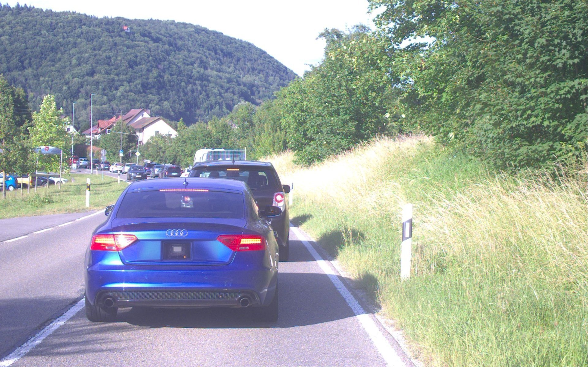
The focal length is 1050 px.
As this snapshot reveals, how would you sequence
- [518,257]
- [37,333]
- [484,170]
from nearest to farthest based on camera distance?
[37,333], [518,257], [484,170]

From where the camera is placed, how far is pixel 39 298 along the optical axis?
11.9 m

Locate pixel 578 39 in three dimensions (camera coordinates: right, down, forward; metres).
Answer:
(5.47, -2.66, 20.01)

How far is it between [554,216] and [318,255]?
4.96 metres

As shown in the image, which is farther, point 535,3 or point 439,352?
point 535,3

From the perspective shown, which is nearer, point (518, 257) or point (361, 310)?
point (361, 310)

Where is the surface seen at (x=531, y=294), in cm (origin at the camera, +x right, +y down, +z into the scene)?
(221, 105, 967)

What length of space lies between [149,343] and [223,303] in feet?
2.34

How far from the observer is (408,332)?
9.68 meters

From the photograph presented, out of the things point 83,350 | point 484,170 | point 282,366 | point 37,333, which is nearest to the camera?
point 282,366

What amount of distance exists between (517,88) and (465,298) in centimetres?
1414

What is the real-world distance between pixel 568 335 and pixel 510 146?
15515mm

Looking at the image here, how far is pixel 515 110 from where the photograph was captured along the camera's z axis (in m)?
20.5

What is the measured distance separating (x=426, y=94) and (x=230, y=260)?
23.6 meters

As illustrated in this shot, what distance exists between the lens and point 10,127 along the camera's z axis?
61.0 m

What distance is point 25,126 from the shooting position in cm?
6063

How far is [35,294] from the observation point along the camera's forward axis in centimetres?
1213

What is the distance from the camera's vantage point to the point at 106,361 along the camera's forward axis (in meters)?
8.18

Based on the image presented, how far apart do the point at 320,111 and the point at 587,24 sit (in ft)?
158

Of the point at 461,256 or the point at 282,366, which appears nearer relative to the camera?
the point at 282,366

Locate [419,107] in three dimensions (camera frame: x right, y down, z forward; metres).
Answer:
(3.87, -2.18, 31.91)

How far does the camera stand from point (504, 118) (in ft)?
72.7

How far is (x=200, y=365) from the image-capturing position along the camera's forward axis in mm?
7903
